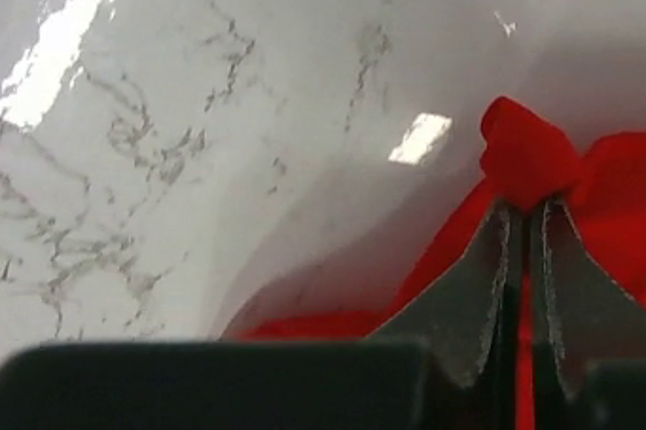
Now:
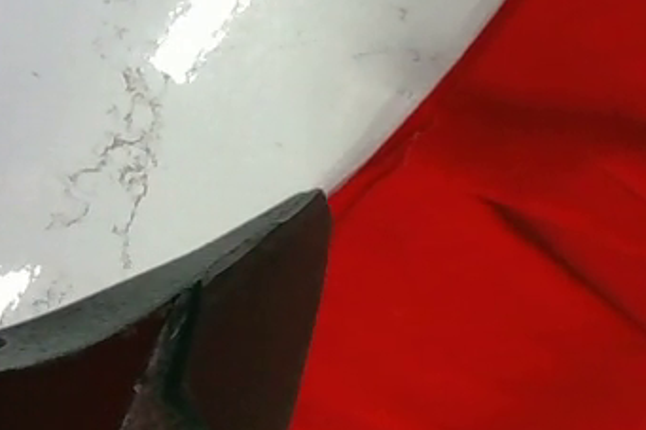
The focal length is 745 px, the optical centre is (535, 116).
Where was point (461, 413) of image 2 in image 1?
out of view
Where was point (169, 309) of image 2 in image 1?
on the gripper
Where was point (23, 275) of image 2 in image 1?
out of view
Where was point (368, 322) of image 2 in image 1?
out of view
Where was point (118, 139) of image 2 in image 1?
out of view
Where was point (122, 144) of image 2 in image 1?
out of view
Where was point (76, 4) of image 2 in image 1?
out of view
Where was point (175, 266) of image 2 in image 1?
on the gripper
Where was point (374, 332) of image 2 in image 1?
out of view
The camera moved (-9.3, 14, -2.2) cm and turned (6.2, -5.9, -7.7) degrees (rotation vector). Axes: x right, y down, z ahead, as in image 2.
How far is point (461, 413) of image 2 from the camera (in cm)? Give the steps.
In image 1: out of view, so can't triangulate
Depth ~ 27.6 cm
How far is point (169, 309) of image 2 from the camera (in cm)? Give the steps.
In image 1: it moves with the camera, so can't triangulate
Depth ~ 8.7 cm
